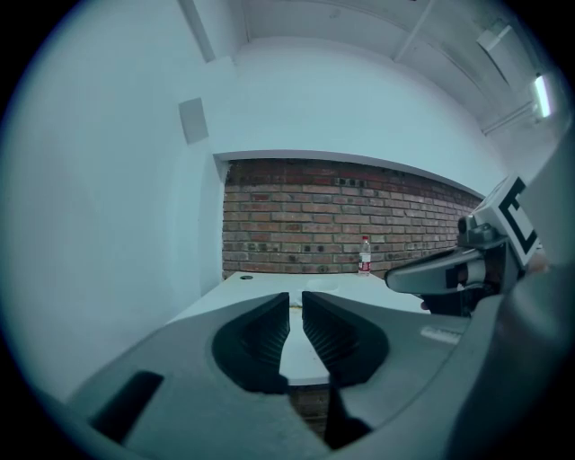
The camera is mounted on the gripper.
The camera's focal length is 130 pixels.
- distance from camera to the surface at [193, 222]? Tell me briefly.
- I'd estimate 568mm.
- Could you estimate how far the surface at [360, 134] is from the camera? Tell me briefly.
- The camera is 637mm from the surface at [360, 134].
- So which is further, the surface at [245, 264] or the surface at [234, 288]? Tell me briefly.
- The farther one is the surface at [245, 264].
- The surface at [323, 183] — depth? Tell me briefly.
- Estimated at 782mm.
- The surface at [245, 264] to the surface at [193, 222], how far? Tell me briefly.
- They're about 365mm apart.
